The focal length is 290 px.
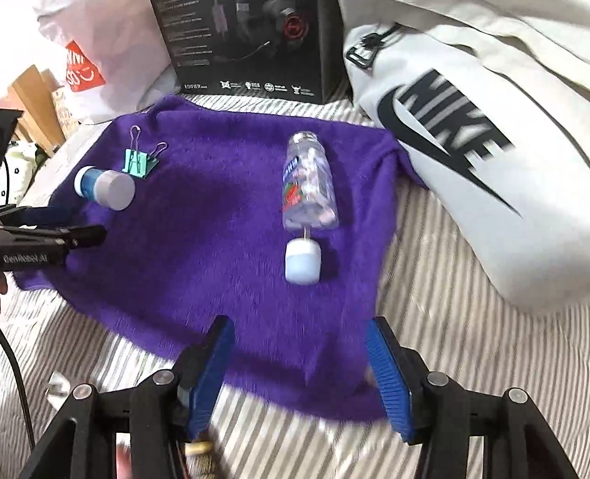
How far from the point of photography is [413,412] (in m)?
0.062

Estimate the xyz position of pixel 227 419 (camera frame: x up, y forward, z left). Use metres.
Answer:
(-0.114, 0.153, 0.043)

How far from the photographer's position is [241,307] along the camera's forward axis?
0.187 metres

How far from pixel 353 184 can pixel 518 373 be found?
195 millimetres

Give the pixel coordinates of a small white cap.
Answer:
(303, 261)

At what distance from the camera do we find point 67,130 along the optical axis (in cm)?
62.0

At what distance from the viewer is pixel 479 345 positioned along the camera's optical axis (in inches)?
6.22

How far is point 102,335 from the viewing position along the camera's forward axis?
188 millimetres

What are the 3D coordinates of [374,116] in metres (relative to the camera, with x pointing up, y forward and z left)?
(0.109, 0.231, -0.070)

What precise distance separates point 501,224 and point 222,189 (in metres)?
0.218

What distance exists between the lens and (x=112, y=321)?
0.172 meters

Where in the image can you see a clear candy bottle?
(308, 186)

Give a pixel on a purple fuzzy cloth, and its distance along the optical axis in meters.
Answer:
(220, 249), 0.212 meters

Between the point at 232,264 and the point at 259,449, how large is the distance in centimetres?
12.9

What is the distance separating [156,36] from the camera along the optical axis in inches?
10.85

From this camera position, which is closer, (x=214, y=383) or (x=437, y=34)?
(x=214, y=383)

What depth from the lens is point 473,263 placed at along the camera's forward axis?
0.190 meters

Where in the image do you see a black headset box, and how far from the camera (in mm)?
[244, 20], 235 mm

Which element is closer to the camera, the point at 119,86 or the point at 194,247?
the point at 194,247

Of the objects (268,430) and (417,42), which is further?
(417,42)

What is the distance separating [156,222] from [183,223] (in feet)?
0.097

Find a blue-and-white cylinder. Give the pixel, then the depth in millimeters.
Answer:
[104, 185], 222 millimeters

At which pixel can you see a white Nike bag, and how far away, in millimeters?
(505,142), 124 millimeters
